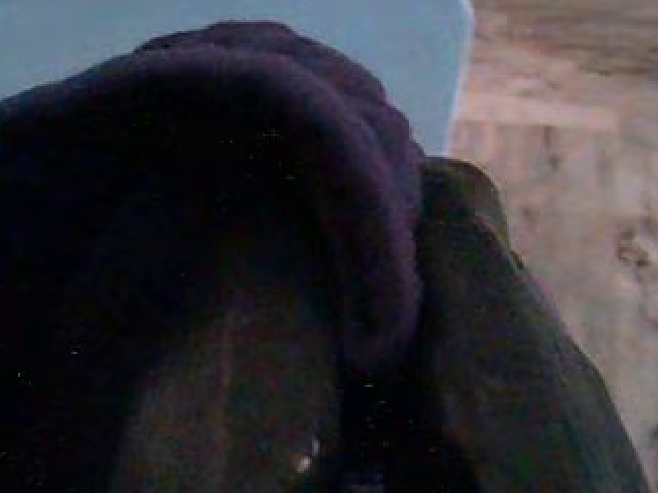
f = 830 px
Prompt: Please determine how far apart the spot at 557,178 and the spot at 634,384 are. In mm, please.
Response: Straight line: 375mm.

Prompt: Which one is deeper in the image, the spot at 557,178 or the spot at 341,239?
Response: The spot at 557,178 sits farther back.

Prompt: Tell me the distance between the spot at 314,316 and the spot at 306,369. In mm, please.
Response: The distance is about 5mm.

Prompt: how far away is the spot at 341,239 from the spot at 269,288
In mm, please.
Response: Estimated: 7mm.

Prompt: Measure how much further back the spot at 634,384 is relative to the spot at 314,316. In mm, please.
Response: 991mm, approximately.

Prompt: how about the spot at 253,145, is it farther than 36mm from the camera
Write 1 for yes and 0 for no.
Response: 1

